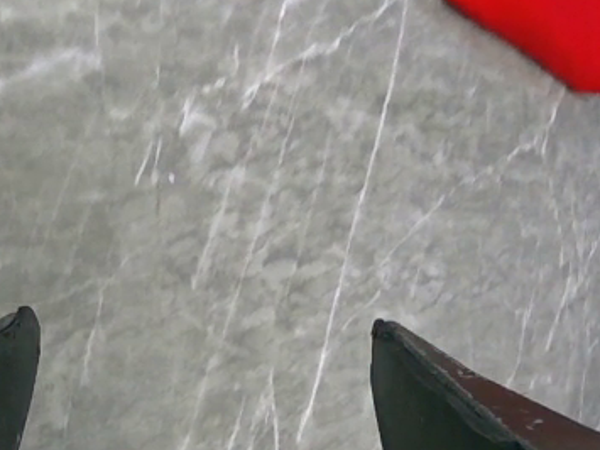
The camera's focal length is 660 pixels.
Input: How much distance separates the camera from the surface at column 399, row 27 in meters? Answer in a sentence.
Output: The depth is 0.500m.
Input: Let me know the depth of the surface at column 4, row 68. Measure in meters. Tell me briefly.
Output: 0.289m or so.
Input: What depth does the camera see the surface at column 239, row 230 at in meters? Answer in a sentence.
Output: The surface at column 239, row 230 sits about 0.377m away.
